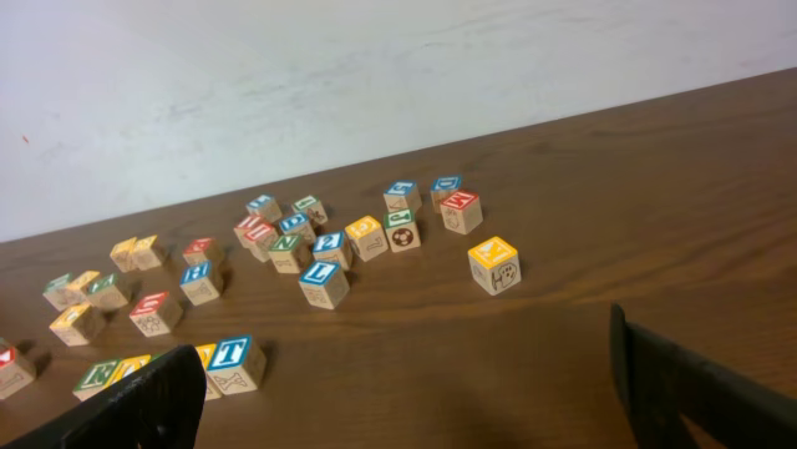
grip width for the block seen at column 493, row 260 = 4.1 cm
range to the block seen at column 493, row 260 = 31.6 cm
